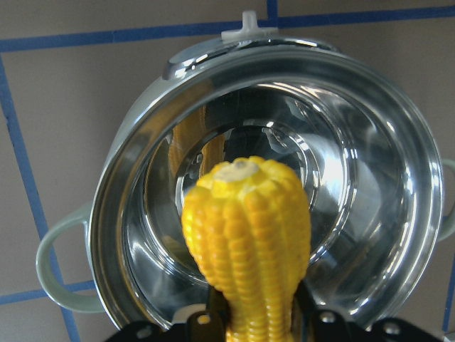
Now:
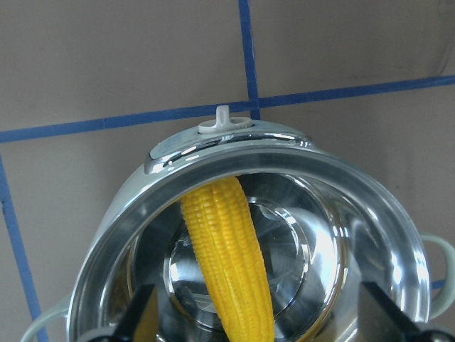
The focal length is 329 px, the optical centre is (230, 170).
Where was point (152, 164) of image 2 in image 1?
[172, 70]
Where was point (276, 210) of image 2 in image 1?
[290, 135]
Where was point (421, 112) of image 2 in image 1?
[442, 43]
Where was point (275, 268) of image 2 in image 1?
hidden
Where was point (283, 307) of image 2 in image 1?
hidden
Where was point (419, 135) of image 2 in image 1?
[437, 68]
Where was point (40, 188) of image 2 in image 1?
[47, 104]
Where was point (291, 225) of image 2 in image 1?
[304, 151]
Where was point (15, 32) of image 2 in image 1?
out of view
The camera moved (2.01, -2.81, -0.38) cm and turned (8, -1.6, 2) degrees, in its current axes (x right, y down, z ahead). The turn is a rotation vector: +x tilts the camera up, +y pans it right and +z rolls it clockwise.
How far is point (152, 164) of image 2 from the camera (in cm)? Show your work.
Same point in image 1: (172, 70)
Lens distortion: small
With the camera's turn undone = (172, 70) rotated by (-8, 1.6, -2) degrees = (181, 121)
Parallax in y = 121 - 164 = -43 px
Pixels from centre = 121 - 170 = -49 px
Depth = (focal length * move down - pixels from centre * move ahead) / parallax = (329 * (-2.81) - (-49) * (-0.38)) / (-43) = (-924.49 - 18.62) / (-43) = -943.11 / (-43) = 21.9 cm
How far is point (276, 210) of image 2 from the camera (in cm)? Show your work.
Same point in image 1: (290, 135)
Lens distortion: small
With the camera's turn undone = (290, 135) rotated by (-8, 1.6, -2) degrees = (299, 179)
Parallax in y = 179 - 210 = -31 px
Pixels from centre = 179 - 170 = 9 px
Depth = (focal length * move down - pixels from centre * move ahead) / parallax = (329 * (-2.81) - 9 * (-0.38)) / (-31) = (-924.49 - (-3.42)) / (-31) = -921.07 / (-31) = 29.7 cm
